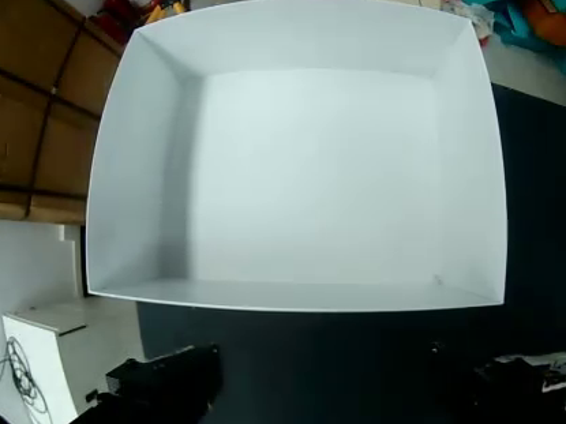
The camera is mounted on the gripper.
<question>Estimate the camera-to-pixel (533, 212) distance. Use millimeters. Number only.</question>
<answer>302</answer>
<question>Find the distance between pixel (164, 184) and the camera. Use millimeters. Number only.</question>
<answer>377</answer>
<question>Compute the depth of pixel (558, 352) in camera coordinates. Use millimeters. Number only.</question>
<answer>262</answer>
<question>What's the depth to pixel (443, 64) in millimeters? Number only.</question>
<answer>294</answer>
